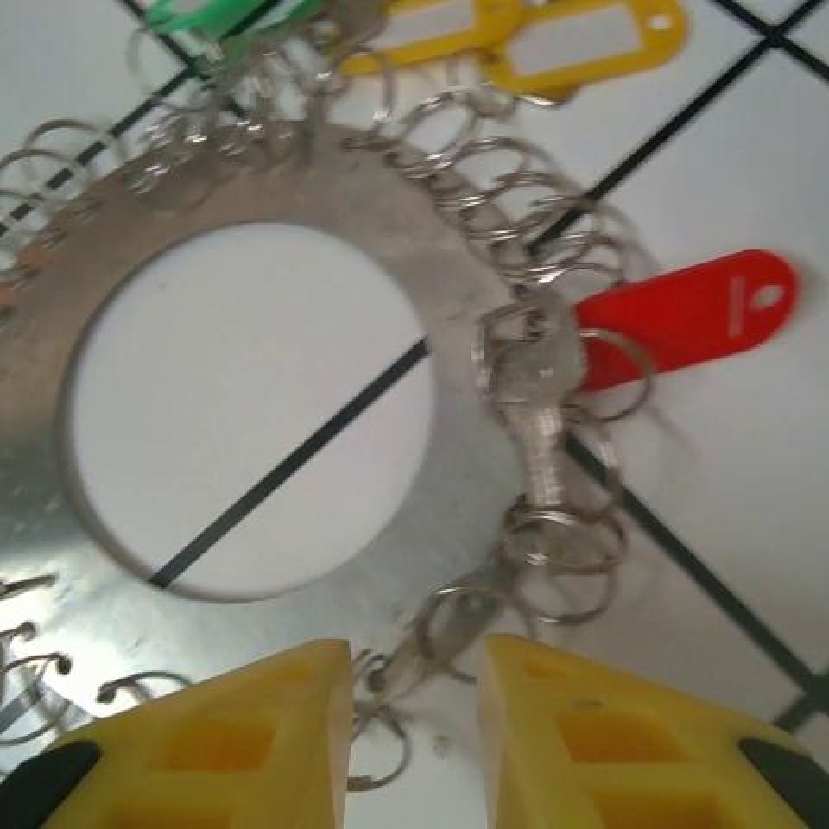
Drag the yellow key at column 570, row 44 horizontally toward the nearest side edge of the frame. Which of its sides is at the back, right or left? left
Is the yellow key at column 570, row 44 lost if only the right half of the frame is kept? no
